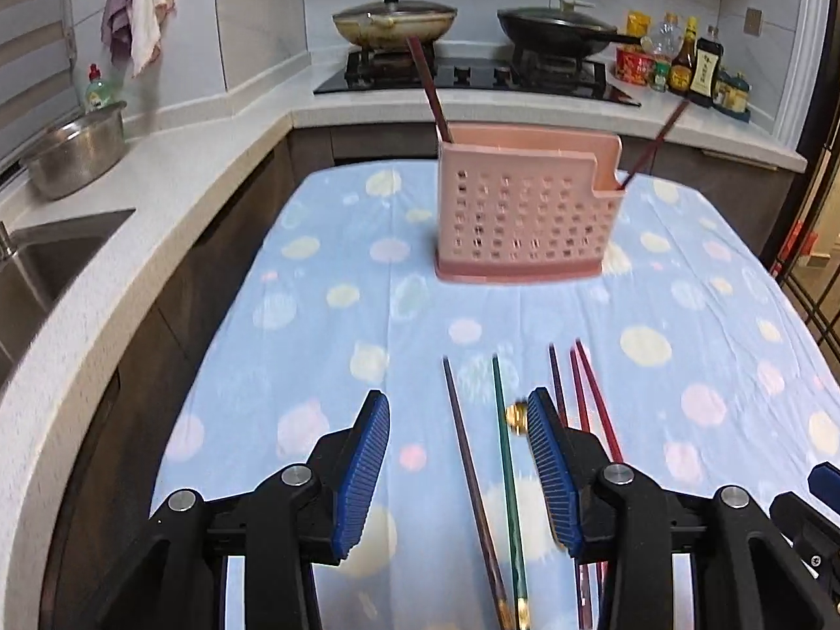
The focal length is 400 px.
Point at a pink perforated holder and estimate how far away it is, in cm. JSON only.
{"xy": [529, 200], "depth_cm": 35.3}
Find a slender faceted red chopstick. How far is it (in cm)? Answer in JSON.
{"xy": [584, 601], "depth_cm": 18.8}
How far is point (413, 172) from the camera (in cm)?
56.4
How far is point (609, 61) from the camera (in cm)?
114.0
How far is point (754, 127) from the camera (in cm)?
91.9
